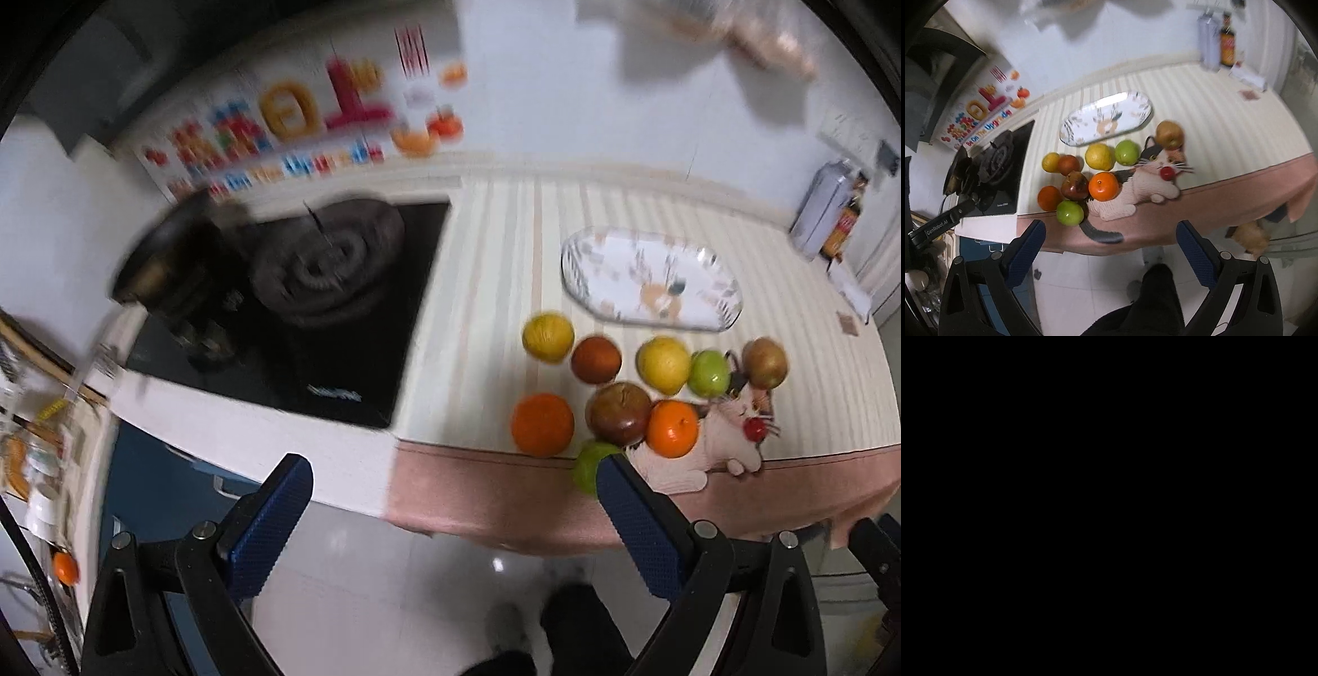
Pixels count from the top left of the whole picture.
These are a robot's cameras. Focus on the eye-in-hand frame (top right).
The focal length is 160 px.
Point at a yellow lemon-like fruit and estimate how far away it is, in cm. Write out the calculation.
Location: (1099, 156)
Edges: (1098, 169), (1102, 143)
Apparent span = √((1102 - 1098)² + (169 - 143)²) = 26 px
Physical span ≈ 6.0 cm
Distance from the camera = focal length × physical span / apparent span = 160 × 6.0 / 26 = 36.9 cm
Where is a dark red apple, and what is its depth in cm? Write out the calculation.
Location: (1074, 185)
Edges: (1064, 180), (1089, 193)
Apparent span = √((1089 - 1064)² + (193 - 180)²) = 28 px
Physical span ≈ 6.3 cm
Distance from the camera = focal length × physical span / apparent span = 160 × 6.3 / 28 = 36.0 cm
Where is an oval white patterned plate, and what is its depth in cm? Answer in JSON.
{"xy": [1137, 117], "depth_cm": 41.5}
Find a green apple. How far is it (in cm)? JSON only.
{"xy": [1069, 212], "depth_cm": 32.2}
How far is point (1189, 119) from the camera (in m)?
0.369
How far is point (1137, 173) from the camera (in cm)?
35.8
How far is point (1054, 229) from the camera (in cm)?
36.8
